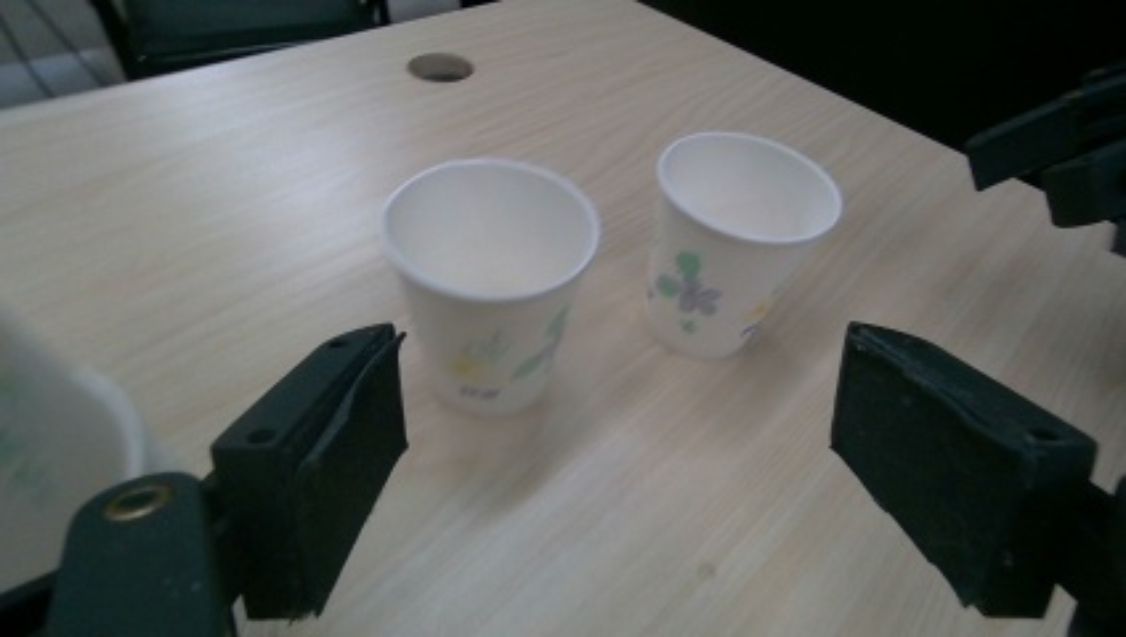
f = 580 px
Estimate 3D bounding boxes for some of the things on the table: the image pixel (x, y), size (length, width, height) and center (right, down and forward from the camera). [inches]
white paper cup: [489, 256], [2.8, 2.7, 3.0], [-1.1, -0.3, 8.9] in

